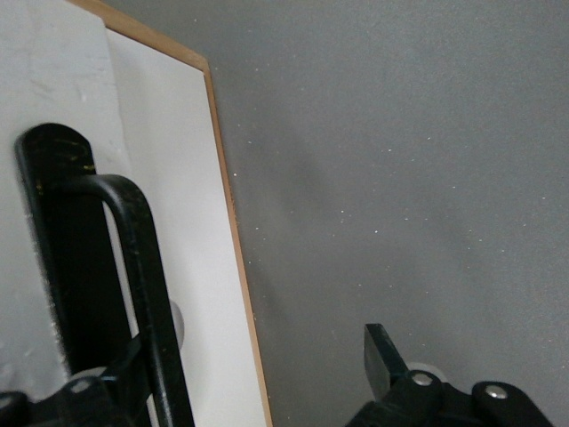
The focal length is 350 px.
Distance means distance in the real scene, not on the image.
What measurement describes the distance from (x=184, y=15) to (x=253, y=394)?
12.38 inches

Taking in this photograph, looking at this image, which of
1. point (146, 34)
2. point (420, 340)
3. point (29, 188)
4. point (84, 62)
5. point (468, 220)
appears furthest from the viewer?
point (420, 340)

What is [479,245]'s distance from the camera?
23.9 centimetres

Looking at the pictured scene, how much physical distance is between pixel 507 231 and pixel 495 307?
55 mm

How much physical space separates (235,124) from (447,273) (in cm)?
19.8

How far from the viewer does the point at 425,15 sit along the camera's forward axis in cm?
22.6

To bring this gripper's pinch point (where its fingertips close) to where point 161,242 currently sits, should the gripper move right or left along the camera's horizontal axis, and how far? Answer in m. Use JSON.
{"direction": "left", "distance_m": 0.061}

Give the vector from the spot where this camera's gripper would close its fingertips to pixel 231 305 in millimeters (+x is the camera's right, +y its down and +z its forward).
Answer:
(-33, 6, 104)

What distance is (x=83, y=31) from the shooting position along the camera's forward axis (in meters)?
0.158

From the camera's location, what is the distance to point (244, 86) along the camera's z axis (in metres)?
0.269

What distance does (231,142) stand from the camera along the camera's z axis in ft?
0.919

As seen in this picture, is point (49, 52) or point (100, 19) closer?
point (49, 52)

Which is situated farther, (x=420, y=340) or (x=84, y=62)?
(x=420, y=340)

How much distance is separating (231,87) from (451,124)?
0.543 feet

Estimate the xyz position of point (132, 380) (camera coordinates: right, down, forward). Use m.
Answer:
(-0.055, 0.058, 0.122)

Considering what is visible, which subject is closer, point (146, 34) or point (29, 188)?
point (29, 188)

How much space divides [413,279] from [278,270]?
0.348 feet

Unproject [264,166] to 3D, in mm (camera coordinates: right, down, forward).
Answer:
(-18, -40, 275)

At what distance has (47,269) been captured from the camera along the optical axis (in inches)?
5.12

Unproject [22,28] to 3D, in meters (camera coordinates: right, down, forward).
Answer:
(-0.101, -0.072, 0.131)

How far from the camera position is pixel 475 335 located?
24.9 centimetres

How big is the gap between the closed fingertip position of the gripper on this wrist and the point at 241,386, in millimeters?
127

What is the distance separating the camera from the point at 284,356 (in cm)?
29.8

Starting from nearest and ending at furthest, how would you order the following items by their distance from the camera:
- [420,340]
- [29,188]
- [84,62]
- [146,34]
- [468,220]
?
[29,188]
[84,62]
[146,34]
[468,220]
[420,340]

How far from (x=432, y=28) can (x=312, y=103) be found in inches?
3.64

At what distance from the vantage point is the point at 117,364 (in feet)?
0.390

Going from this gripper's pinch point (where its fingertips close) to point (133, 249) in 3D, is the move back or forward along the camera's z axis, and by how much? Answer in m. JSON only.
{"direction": "back", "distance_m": 0.049}
